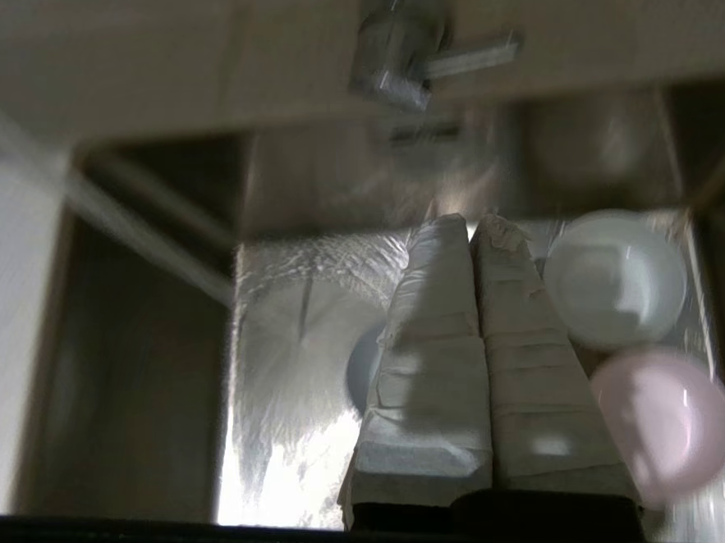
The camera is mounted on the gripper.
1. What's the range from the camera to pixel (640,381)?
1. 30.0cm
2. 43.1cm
2.
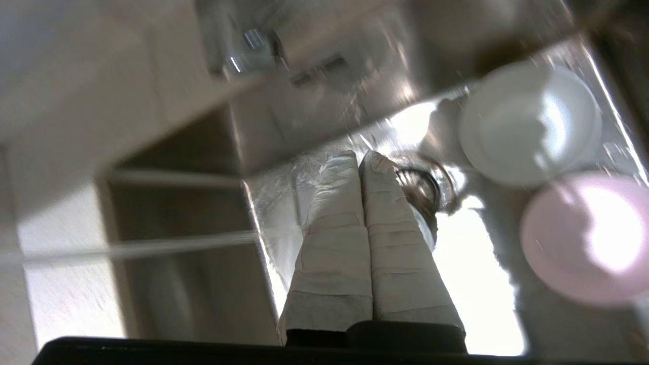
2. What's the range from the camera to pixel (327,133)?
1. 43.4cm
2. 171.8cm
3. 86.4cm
1.
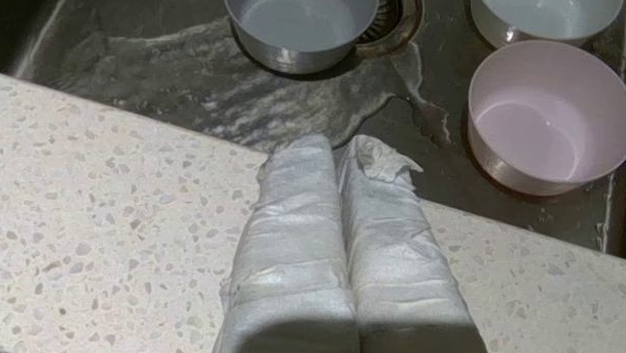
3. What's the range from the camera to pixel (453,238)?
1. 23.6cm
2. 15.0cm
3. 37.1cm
1.
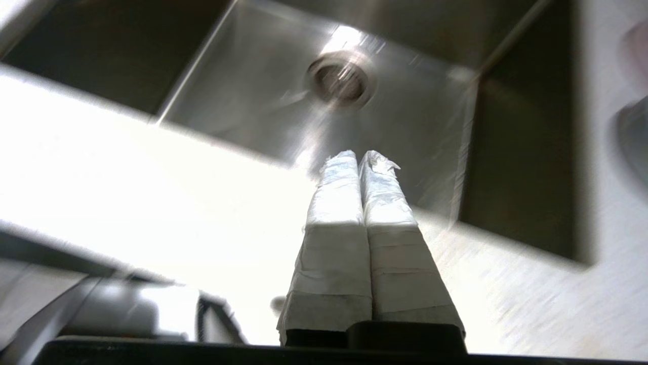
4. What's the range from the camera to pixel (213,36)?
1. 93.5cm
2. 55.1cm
2.
